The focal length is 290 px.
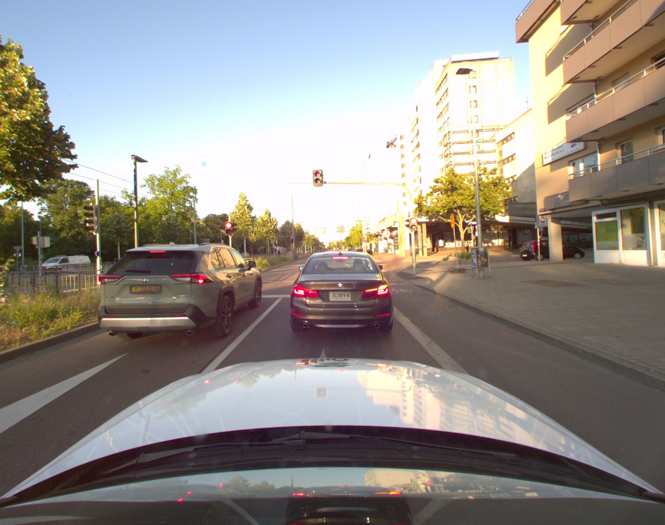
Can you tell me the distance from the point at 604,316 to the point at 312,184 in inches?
532

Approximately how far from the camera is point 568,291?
812 centimetres

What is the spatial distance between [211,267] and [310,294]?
1.74m

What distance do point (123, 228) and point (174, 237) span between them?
8.20m

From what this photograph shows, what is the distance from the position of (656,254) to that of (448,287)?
30.8ft

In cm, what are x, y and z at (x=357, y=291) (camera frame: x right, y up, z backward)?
(37, -44, -469)

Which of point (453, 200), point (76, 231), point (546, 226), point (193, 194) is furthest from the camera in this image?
point (193, 194)

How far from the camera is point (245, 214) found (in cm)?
2537

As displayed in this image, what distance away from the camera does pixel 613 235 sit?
14.2m

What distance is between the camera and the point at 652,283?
8562mm

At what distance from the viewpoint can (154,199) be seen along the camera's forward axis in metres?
65.6

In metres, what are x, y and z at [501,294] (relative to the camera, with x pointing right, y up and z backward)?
(4.63, -0.84, -8.41)

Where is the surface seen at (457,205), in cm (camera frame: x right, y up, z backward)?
(1331, 606, -3191)

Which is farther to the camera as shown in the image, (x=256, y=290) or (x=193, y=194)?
(x=193, y=194)

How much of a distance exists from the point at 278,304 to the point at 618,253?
51.5 ft

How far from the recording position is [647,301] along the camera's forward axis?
6.59m

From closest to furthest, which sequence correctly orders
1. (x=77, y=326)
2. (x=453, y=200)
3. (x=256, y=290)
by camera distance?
(x=77, y=326), (x=256, y=290), (x=453, y=200)

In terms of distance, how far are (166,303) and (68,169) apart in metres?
5.19

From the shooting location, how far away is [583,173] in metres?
15.4

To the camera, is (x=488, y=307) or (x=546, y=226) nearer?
(x=488, y=307)

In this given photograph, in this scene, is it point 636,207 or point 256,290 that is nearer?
point 256,290

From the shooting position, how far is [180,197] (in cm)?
6325

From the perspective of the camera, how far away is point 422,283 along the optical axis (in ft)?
38.3
